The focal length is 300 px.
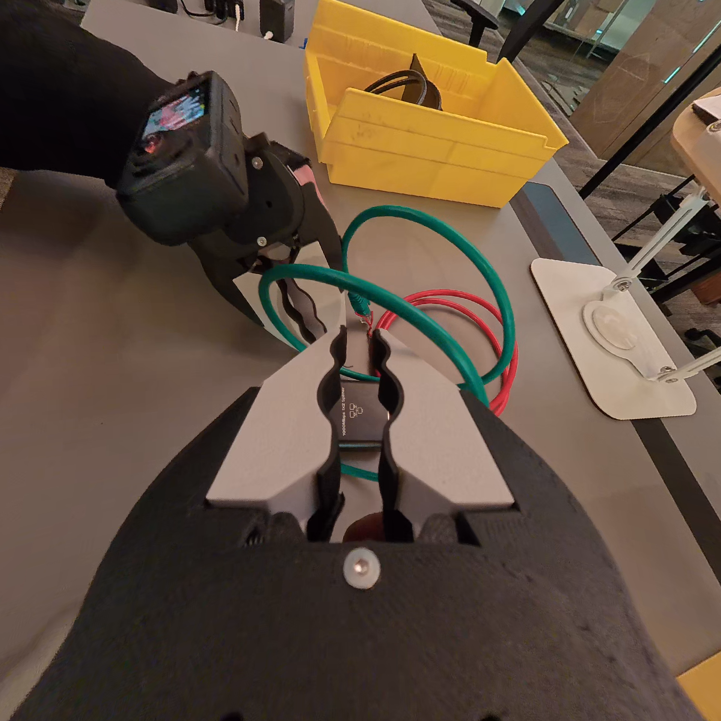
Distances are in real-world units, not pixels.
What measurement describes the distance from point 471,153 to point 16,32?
0.382 metres

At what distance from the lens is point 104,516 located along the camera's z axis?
0.179 m

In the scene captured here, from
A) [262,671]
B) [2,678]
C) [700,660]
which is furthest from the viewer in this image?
[700,660]

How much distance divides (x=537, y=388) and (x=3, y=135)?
18.48 inches

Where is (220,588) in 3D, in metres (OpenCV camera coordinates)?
(-0.022, 0.035, 0.047)

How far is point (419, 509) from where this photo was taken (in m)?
0.069

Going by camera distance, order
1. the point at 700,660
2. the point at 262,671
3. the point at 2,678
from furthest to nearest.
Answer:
the point at 700,660, the point at 2,678, the point at 262,671

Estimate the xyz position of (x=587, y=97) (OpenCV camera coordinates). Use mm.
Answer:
(1966, -2282, 2620)

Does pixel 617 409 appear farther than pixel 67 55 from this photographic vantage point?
Yes

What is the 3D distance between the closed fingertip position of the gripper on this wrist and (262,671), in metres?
0.127

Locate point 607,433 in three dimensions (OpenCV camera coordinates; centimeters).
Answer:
(25.5, 7.5, 31.1)

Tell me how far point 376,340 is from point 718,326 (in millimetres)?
2829

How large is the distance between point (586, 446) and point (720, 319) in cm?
263.4

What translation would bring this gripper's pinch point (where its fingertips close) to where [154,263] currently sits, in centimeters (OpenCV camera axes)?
(-17.8, -6.9, 10.9)

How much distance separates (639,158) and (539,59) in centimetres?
189.6

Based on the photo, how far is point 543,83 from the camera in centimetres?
312.7

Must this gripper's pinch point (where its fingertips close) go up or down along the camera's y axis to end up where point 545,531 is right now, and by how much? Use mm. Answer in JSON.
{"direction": "down", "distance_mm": 48}

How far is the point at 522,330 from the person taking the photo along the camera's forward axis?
1.139 feet

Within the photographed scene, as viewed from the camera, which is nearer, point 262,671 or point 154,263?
point 262,671

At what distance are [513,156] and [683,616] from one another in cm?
48.1

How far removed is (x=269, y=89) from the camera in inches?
16.99

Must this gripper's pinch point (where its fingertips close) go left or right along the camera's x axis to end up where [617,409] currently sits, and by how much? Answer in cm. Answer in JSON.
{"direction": "right", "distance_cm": 27.5}

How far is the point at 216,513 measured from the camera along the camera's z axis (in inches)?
2.41

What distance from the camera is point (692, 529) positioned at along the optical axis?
0.285 m

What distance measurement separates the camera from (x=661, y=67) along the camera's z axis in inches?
83.61

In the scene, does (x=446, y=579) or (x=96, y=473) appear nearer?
(x=446, y=579)

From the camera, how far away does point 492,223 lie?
430mm
